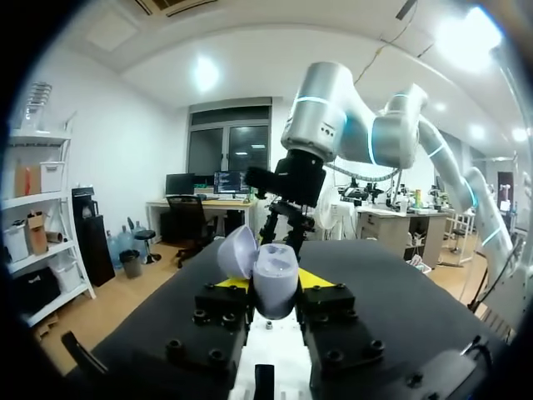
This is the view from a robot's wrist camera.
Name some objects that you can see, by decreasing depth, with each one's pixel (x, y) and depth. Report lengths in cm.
1. computer monitor: [201, 181]; 305.6 cm
2. computer monitor: [182, 183]; 249.8 cm
3. computer monitor: [226, 182]; 241.2 cm
4. black stool: [144, 235]; 174.9 cm
5. black office chair: [187, 212]; 174.4 cm
6. black trash can: [130, 259]; 131.8 cm
7. white electric fan: [330, 212]; 120.2 cm

